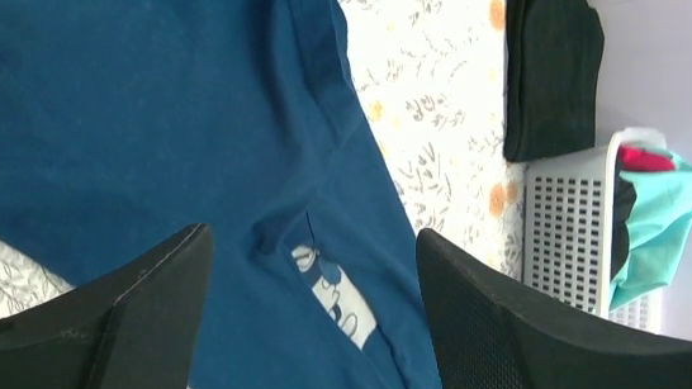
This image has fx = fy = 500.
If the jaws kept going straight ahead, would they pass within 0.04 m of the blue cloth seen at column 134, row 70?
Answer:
No
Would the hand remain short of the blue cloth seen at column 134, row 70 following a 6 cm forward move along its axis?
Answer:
Yes
